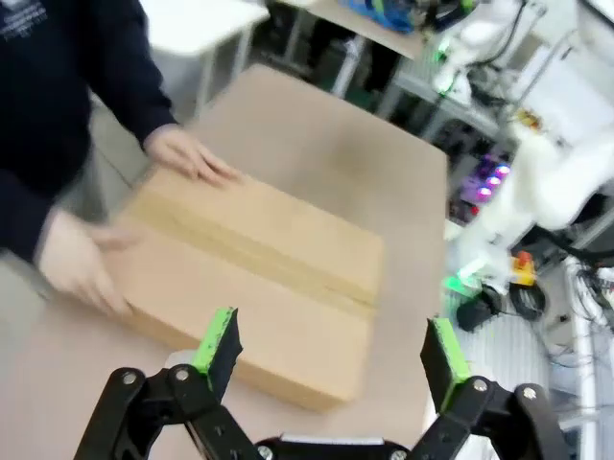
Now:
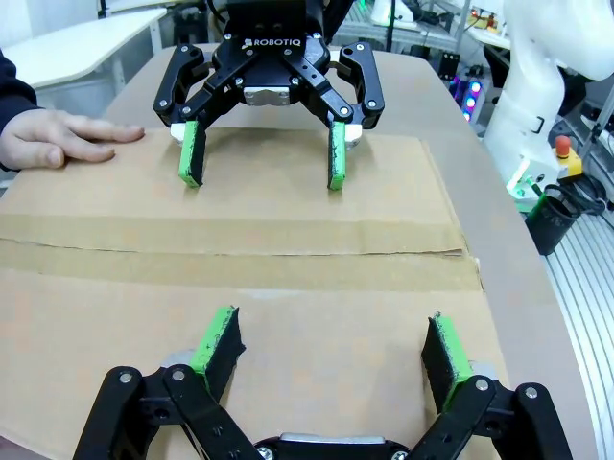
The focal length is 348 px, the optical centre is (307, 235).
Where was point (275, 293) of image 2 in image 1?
[285, 290]
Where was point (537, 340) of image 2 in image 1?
[408, 370]
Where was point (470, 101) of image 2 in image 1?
[494, 179]
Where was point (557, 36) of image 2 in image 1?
[536, 188]
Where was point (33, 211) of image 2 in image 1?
[172, 201]
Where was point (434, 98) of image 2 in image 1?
[432, 193]
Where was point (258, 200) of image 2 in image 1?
[291, 245]
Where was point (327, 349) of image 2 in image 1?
[296, 319]
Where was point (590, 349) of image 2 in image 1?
hidden
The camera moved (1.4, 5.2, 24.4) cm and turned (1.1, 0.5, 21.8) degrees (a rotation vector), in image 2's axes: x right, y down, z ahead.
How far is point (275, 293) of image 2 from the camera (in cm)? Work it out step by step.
Same point in image 1: (285, 290)
Lens distortion: small
Without the rotation = (285, 290) rotated by (-1.1, -0.5, -21.8) degrees = (305, 302)
Parallax in x = 305 − 275 = 30 px
Pixels from centre = 305 − 307 = -2 px
Depth = (focal length × move right − pixels from centre × move ahead) ÷ parallax = (348 × 1.4 − (-2) × 24.4) ÷ 30 = (487.2 − (-48.8)) ÷ 30 = 536 ÷ 30 = 17.9 cm
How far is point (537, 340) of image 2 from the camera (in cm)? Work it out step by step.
Same point in image 1: (408, 370)
Lens distortion: too large to triangulate
Depth ≈ 26.3 cm
